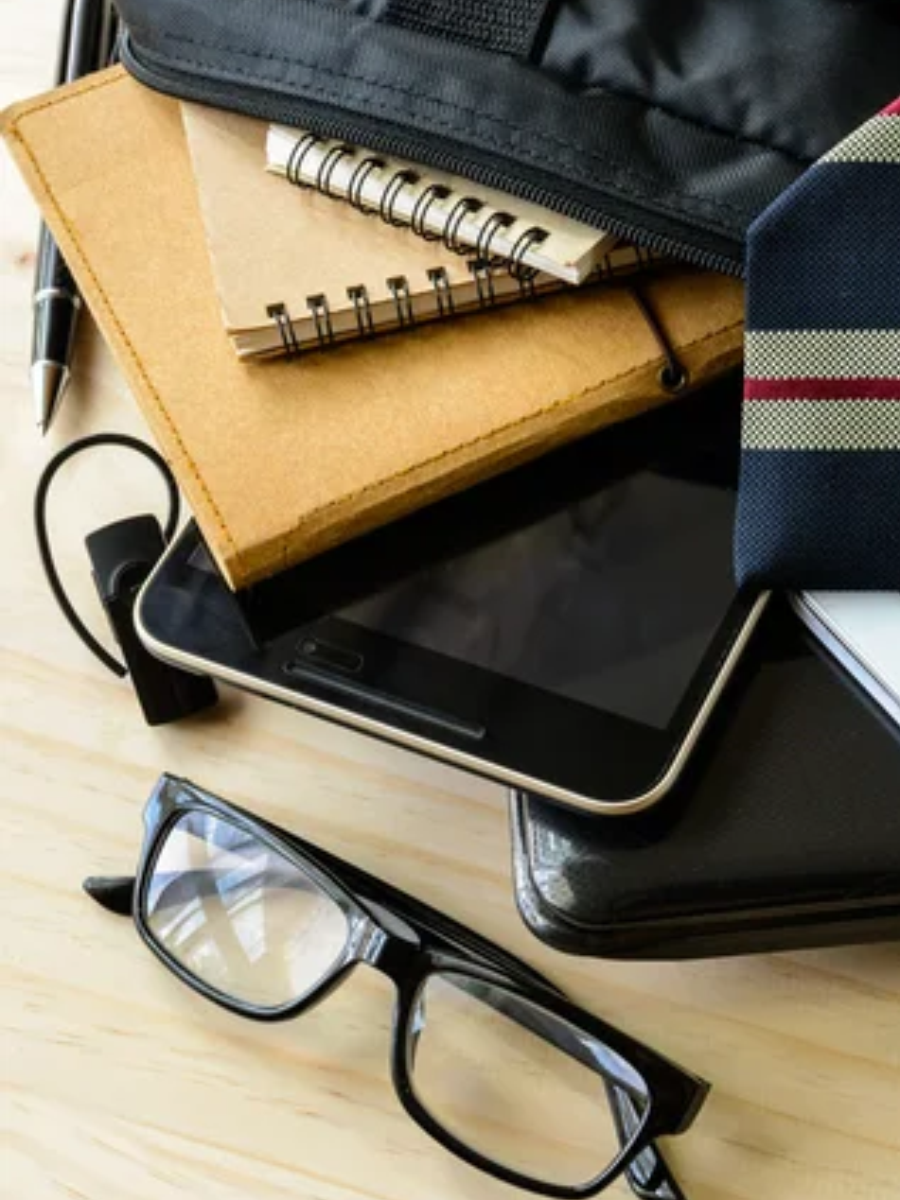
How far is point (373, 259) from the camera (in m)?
0.59
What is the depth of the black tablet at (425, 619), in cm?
58.4
